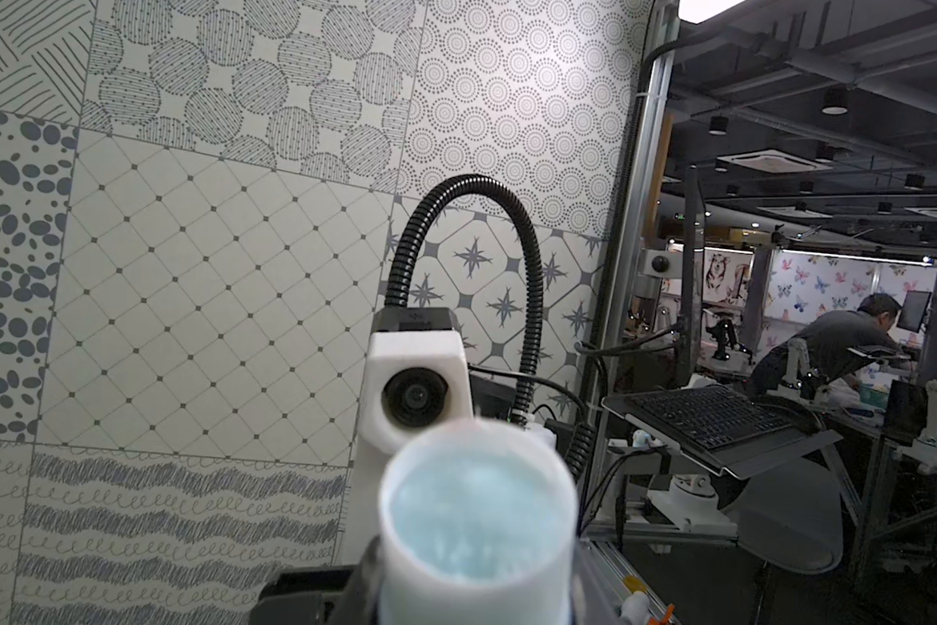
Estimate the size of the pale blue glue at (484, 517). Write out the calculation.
Real size ≈ 2.1 cm
Opposite edges: (390, 513), (565, 521)
Size in pixels = √((565 − 390)² + (521 − 513)²) = 175 px
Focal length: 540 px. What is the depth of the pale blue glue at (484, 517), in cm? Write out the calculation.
Distance from the camera = focal length × real size ÷ size in pixels = 540 × 2.1 ÷ 175 = 6.5 cm
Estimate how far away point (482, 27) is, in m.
0.722
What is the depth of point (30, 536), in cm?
62.3
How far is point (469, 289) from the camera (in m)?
0.744
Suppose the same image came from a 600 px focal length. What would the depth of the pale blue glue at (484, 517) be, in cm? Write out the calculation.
Distance from the camera = focal length × real size ÷ size in pixels = 600 × 2.1 ÷ 175 = 7.2 cm
